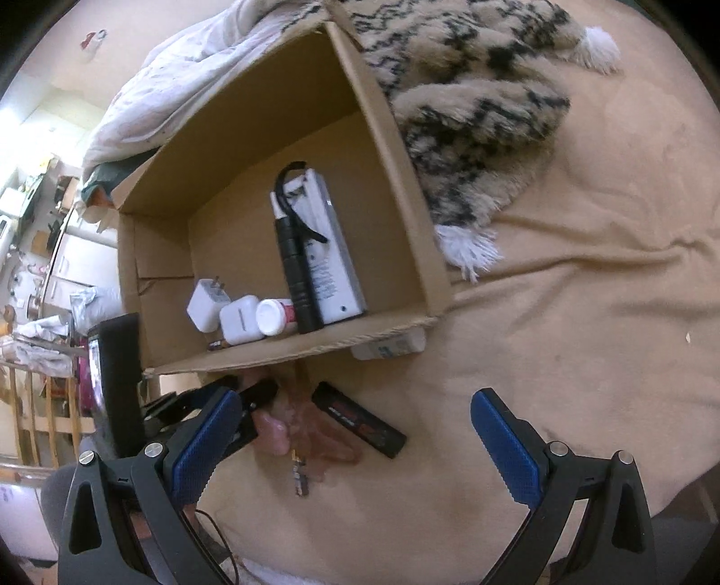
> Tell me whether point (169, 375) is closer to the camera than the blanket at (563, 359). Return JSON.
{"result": false}
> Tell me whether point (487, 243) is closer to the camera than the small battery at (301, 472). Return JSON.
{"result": true}
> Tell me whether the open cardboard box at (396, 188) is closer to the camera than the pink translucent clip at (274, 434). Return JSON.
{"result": true}
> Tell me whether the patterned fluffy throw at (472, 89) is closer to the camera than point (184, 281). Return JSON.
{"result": true}
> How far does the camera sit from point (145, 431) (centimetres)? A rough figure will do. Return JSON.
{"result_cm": 12}
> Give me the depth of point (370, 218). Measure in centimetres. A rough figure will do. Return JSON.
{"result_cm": 20}
